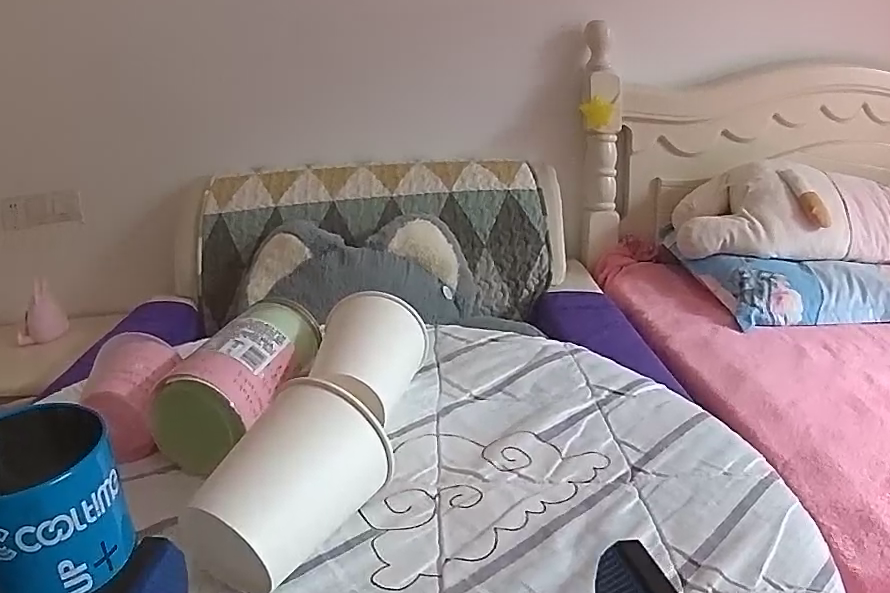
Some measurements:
To pick up the paper cup at x=319, y=457, how wide is it across? (Unit: meters) Answer in JSON. -> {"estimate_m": 0.058}
Guess the length of the paper cup at x=319, y=457. (Unit: meters) Answer in JSON. -> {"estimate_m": 0.104}
